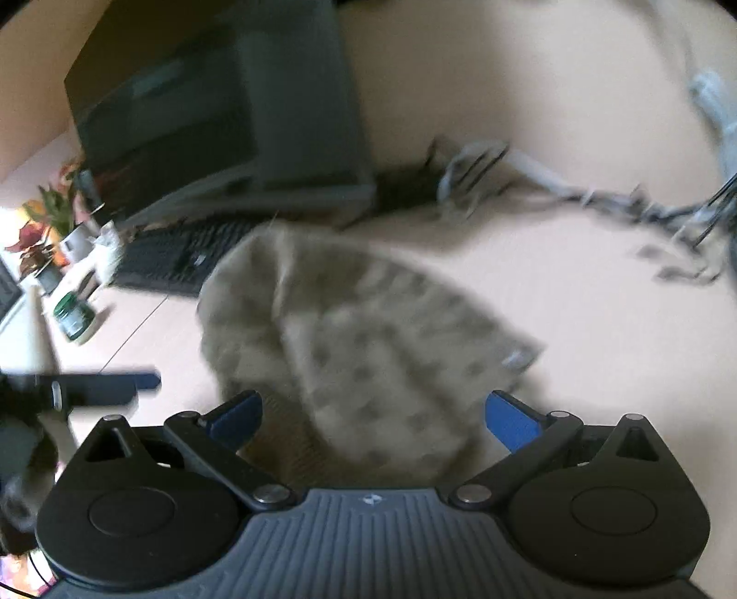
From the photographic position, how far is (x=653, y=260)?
292mm

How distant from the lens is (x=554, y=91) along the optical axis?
12.06 inches

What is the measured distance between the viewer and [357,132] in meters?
0.255

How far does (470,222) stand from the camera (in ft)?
1.347

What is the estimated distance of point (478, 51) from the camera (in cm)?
31.6

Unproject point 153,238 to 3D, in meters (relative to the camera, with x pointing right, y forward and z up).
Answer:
(-0.390, 0.509, 0.137)

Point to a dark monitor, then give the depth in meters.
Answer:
(221, 115), 0.304 meters

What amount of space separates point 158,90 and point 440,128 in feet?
1.272

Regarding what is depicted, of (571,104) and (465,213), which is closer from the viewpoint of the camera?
(571,104)

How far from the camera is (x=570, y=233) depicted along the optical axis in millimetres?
355

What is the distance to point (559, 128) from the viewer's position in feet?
1.100

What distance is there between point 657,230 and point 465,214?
25.4 cm

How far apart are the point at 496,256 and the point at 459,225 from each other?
8.0 centimetres

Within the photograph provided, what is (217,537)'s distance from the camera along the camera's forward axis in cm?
4.4

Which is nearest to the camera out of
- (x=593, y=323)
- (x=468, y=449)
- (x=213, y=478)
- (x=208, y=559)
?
(x=208, y=559)

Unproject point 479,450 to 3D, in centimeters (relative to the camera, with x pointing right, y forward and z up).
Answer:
(6.0, 18.2, -7.7)

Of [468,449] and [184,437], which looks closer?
[184,437]

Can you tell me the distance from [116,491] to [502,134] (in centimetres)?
47.7

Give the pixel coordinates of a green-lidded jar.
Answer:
(73, 318)
